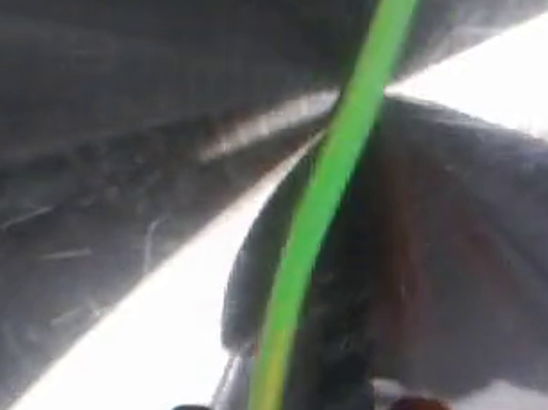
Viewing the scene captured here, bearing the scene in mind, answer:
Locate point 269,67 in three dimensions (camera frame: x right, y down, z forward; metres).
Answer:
(-0.001, -0.019, 0.125)

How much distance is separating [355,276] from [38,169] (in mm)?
49

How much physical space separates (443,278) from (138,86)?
5.3 centimetres

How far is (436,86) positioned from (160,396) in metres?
0.06

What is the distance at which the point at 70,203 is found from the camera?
0.434 ft

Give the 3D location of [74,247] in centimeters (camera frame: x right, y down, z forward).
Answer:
(-3.0, 0.7, 13.4)

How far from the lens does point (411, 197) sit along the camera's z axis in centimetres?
12.8

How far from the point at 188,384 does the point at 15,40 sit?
5.7 cm

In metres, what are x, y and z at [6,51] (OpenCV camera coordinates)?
(-0.038, -0.022, 0.127)

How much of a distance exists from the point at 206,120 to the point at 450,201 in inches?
1.46

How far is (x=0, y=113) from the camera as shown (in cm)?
13.0

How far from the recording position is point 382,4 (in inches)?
4.77

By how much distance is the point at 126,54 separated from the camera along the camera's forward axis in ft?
0.41

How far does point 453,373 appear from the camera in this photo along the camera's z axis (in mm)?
135

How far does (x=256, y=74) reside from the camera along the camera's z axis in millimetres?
125

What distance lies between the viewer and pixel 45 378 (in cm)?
14.1

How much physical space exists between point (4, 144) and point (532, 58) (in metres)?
0.08

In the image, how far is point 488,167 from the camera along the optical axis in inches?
4.97
